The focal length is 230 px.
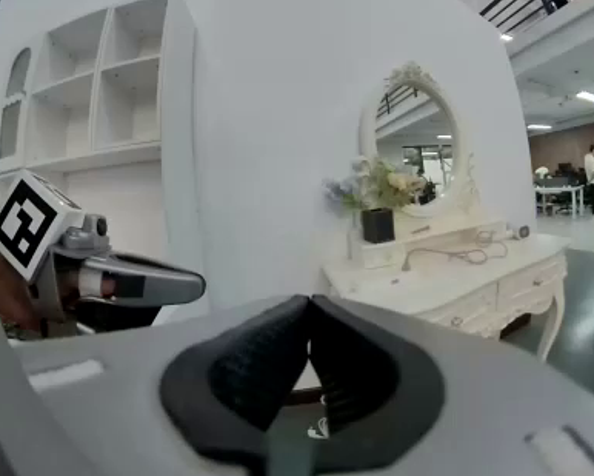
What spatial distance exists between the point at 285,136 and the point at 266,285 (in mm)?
646

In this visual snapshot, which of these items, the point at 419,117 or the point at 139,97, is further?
the point at 419,117

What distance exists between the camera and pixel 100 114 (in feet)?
2.081

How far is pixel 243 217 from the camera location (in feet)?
3.160

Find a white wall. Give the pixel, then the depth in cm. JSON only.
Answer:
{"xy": [263, 67], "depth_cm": 83.2}

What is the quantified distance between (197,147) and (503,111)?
1719 millimetres

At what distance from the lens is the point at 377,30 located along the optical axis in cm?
81.8

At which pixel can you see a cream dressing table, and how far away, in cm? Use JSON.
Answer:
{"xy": [462, 274], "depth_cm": 66.4}

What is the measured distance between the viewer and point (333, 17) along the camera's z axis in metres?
0.793

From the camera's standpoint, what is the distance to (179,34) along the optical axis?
24.74 inches

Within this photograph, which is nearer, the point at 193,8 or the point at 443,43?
the point at 193,8

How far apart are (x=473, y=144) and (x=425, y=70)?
475 mm

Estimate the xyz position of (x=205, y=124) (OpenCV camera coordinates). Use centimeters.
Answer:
(-39.9, -46.6, 87.2)

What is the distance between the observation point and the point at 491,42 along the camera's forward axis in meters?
0.869

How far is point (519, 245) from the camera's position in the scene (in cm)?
73.4

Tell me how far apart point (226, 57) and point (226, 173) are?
1.746ft

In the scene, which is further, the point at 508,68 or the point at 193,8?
the point at 508,68

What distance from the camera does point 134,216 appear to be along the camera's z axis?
34.53 inches

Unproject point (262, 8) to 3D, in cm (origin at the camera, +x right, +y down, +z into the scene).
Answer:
(-18.9, -107.0, 76.2)
